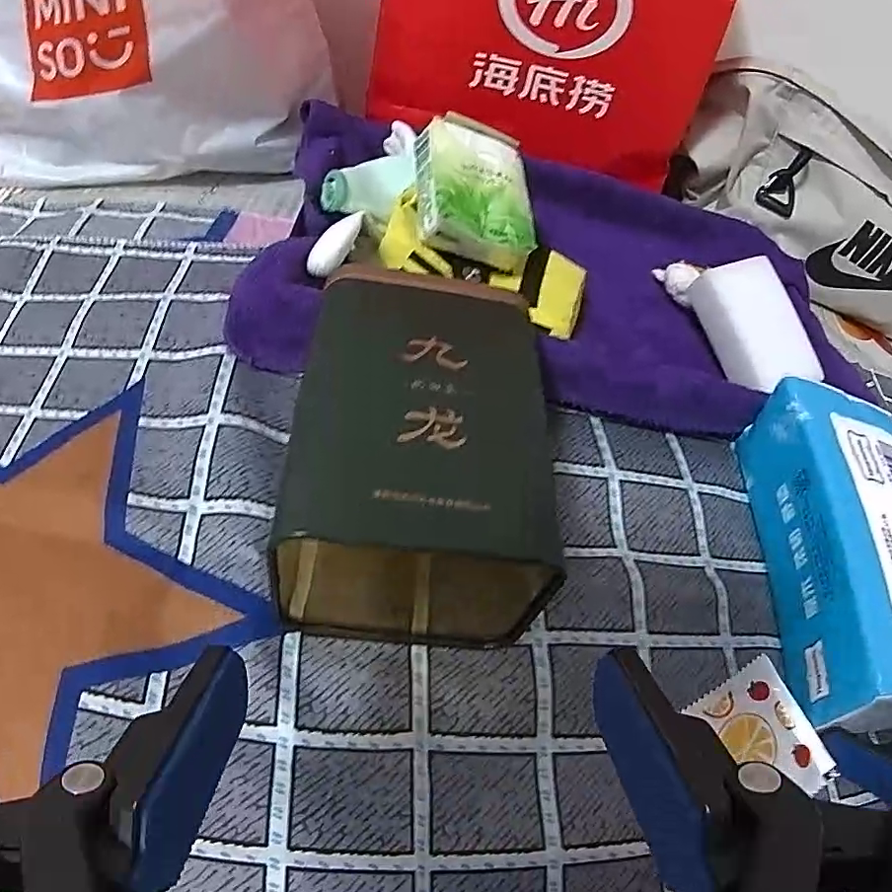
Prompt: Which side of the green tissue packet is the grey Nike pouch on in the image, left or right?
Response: right

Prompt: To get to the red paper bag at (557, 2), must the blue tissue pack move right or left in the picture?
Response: left

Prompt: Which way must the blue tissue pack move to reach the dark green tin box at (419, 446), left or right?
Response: left

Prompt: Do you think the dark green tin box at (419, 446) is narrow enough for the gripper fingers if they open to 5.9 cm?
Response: no

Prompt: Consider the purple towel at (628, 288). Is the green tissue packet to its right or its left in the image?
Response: left

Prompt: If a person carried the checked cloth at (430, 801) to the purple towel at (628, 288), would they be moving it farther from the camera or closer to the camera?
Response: farther

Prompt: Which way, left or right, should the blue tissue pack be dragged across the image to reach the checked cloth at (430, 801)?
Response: left

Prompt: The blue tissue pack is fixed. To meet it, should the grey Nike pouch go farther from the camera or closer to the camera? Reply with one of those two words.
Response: closer

